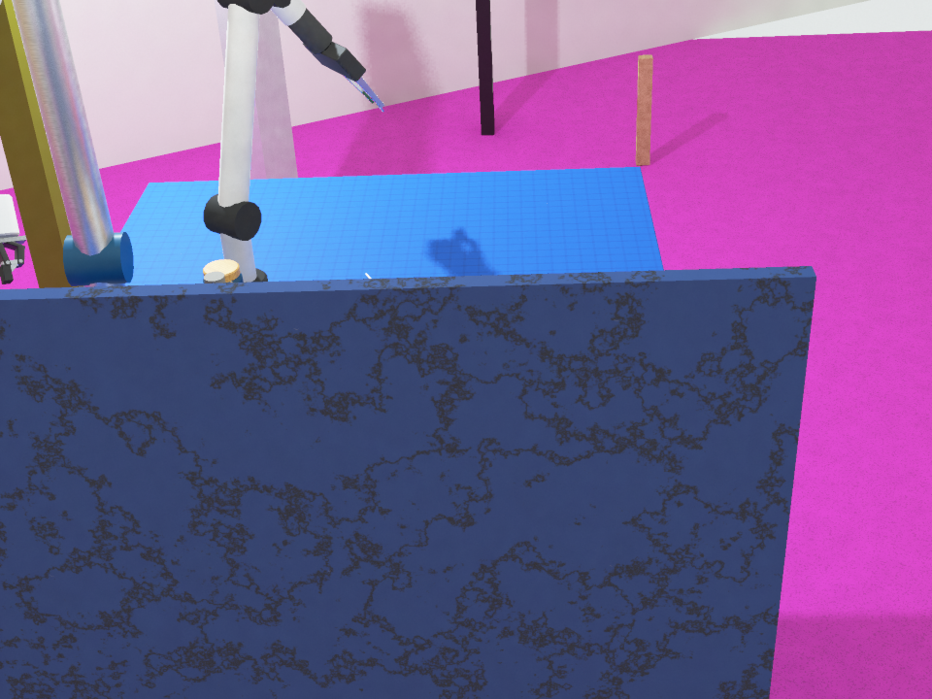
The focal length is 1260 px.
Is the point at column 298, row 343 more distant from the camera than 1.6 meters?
no

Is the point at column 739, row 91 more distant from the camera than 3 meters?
yes

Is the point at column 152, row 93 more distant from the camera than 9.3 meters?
no

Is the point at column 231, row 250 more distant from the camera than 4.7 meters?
no

